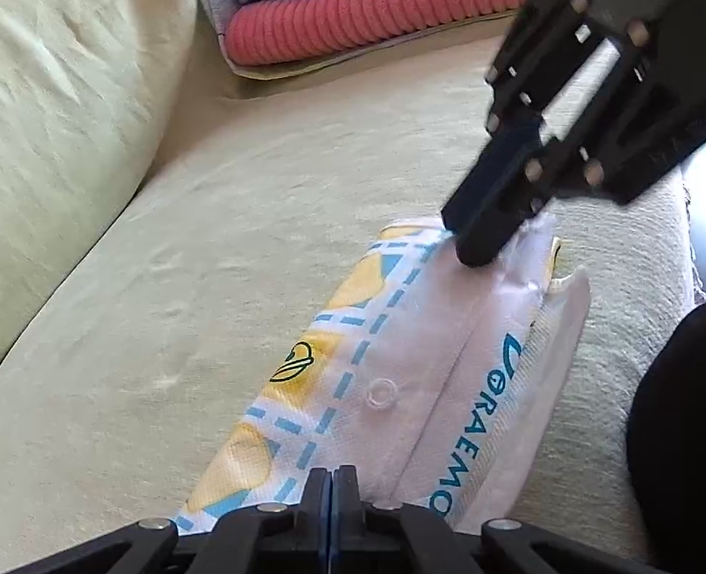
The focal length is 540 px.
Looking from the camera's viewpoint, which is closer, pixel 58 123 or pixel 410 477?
pixel 410 477

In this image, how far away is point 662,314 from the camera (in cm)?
21.3

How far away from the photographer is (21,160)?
466 mm

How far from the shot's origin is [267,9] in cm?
68.9

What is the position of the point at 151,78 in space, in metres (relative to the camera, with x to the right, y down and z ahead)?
(-0.249, -0.270, 0.618)

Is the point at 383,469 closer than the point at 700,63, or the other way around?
the point at 700,63

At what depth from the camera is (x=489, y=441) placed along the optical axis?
0.162 meters

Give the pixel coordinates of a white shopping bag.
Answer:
(400, 379)

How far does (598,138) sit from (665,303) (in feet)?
0.372

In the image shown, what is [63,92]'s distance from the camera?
51.4 centimetres

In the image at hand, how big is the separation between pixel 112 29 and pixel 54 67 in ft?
0.338

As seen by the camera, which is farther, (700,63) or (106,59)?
(106,59)

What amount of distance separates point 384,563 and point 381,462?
0.064 meters

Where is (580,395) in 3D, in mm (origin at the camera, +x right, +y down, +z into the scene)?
(85, 38, 189)

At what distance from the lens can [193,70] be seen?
2.273 ft

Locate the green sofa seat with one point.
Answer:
(170,293)

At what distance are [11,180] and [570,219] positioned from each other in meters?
0.489

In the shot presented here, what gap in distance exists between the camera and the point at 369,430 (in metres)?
0.164

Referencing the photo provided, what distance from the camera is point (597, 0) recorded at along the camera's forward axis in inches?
5.48
